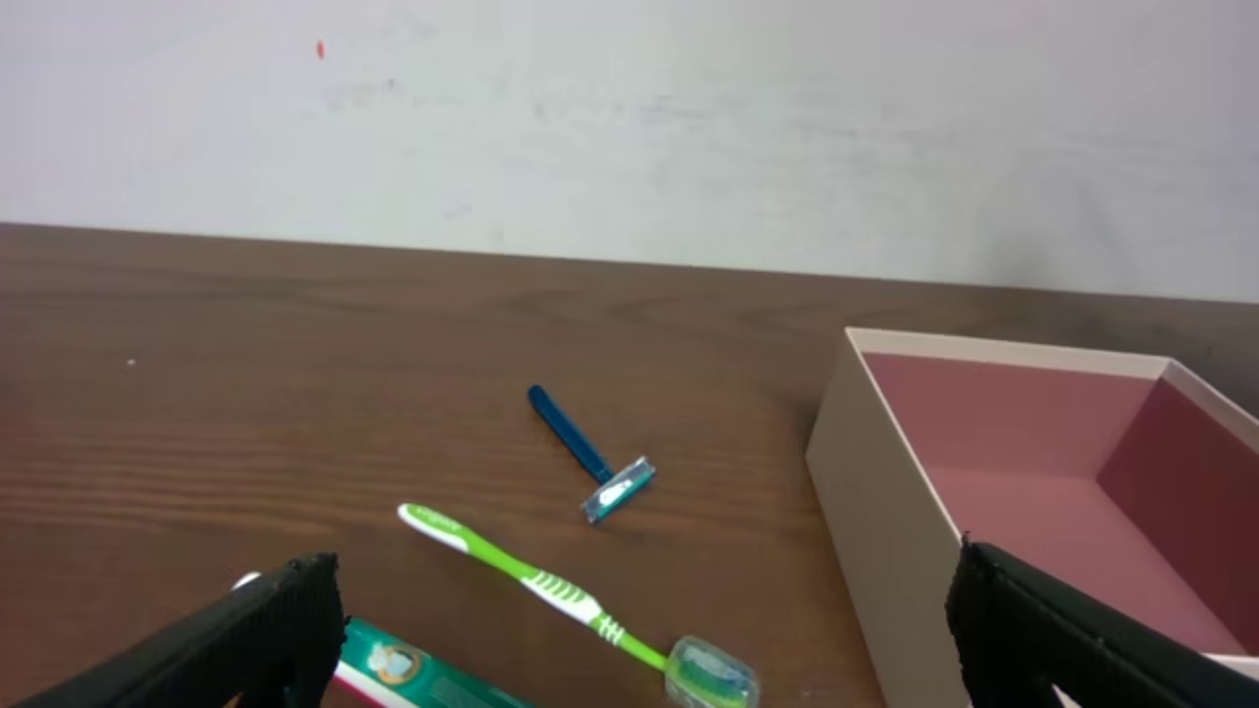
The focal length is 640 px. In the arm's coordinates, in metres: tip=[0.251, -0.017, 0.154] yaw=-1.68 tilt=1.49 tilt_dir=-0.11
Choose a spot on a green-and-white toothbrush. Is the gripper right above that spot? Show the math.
Green-and-white toothbrush: at (711, 679)
Where the gripper would land: below the picture
Offset right in the picture ≈ 0.048 m
Offset up in the picture ≈ 0.080 m
Picture right, in the arm's axes = (cos(yaw), sin(yaw)) = (cos(-1.68), sin(-1.68)) = (-0.109, -0.994)
Picture up, in the arm's axes = (-sin(yaw), cos(yaw)) = (0.994, -0.109)
Move = offset right · picture right + offset up · picture up = 0.048 · (-0.109, -0.994) + 0.080 · (0.994, -0.109) = (0.074, -0.056) m
Target = tip + move = (0.251, -0.017) + (0.074, -0.056) = (0.325, -0.073) m
Distance to move = √(0.074² + (-0.056)²) = 0.093 m
Lined up (within 0.02 m)? 0.093 ≥ 0.02, so no
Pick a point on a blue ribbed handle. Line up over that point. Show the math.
Blue ribbed handle: at (571, 435)
Where the gripper would land: below the picture
Offset right in the picture ≈ -0.019 m
Offset up in the picture ≈ 0.233 m
Picture right, in the arm's axes = (cos(yaw), sin(yaw)) = (cos(-1.68), sin(-1.68)) = (-0.109, -0.994)
Picture up, in the arm's axes = (-sin(yaw), cos(yaw)) = (0.994, -0.109)
Move = offset right · picture right + offset up · picture up = -0.019 · (-0.109, -0.994) + 0.233 · (0.994, -0.109) = (0.234, -0.007) m
Target = tip + move = (0.251, -0.017) + (0.234, -0.007) = (0.485, -0.024) m
Distance to move = √(0.234² + (-0.007)²) = 0.234 m
Lined up before moving (within 0.02 m)? 0.234 ≥ 0.02, so no
